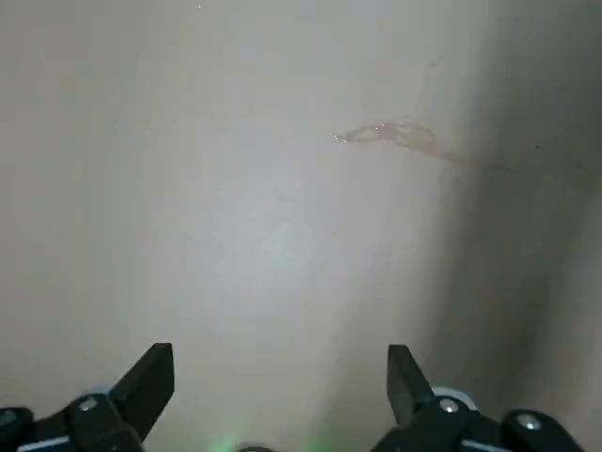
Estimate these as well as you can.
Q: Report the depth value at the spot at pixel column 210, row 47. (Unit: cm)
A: 56.6 cm or so.
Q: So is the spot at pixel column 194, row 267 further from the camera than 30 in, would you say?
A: no
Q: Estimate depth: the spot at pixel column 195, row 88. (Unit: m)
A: I'd estimate 0.583 m.
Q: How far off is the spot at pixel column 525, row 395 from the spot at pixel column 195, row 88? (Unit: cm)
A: My estimate is 73.1 cm.
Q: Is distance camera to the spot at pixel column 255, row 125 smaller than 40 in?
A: yes
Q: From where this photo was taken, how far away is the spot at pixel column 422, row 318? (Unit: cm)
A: Maybe 59.6 cm.
